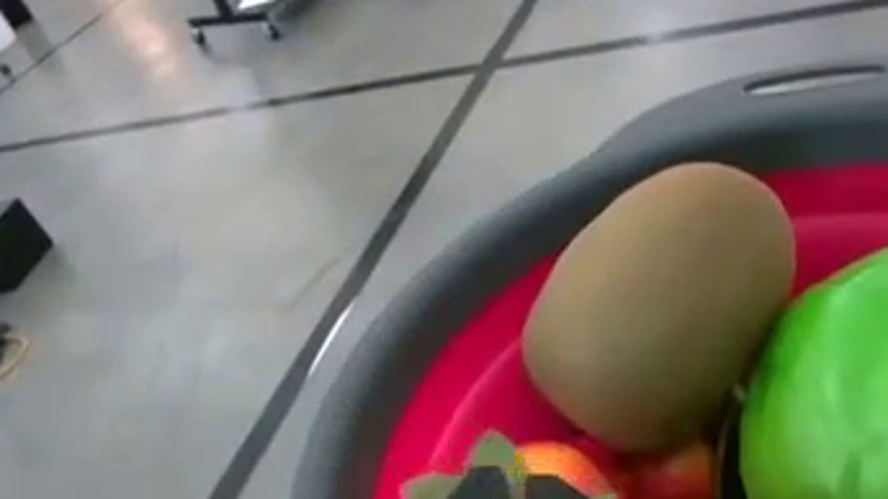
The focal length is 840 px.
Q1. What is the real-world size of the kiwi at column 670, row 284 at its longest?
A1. roughly 0.07 m

